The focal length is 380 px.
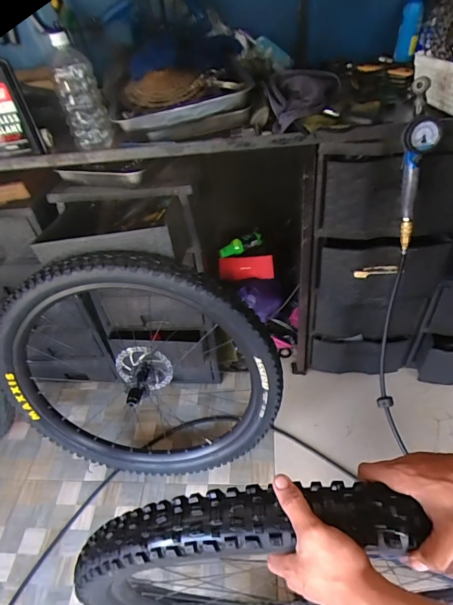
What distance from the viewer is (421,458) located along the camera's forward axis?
435 mm

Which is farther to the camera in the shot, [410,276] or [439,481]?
[410,276]

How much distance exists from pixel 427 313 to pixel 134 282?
0.843m

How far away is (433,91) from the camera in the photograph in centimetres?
73.4

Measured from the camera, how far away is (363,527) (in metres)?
0.386

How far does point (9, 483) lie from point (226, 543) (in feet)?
3.594

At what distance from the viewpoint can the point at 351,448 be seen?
3.706 ft

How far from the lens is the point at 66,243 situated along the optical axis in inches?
31.76

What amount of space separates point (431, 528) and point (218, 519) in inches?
8.62

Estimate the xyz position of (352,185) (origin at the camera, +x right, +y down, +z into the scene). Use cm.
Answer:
(26.9, -25.1, 81.1)

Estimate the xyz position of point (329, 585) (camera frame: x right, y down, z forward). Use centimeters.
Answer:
(9.4, 25.9, 34.6)

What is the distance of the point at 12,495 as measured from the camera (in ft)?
3.833

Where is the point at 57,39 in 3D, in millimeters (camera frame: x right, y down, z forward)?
(-306, -477, 687)

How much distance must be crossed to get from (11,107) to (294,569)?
904 mm

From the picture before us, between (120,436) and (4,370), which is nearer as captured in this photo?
(4,370)

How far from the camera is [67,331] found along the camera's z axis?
1.240m

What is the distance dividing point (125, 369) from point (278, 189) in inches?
28.62

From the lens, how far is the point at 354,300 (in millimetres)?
1032

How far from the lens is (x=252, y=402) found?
966 millimetres

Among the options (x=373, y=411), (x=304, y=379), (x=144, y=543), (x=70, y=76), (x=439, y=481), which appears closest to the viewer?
(x=439, y=481)

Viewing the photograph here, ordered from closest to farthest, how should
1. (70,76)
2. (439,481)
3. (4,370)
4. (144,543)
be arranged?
(439,481) → (144,543) → (70,76) → (4,370)

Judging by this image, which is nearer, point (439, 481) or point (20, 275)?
point (439, 481)

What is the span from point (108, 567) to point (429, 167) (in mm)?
861
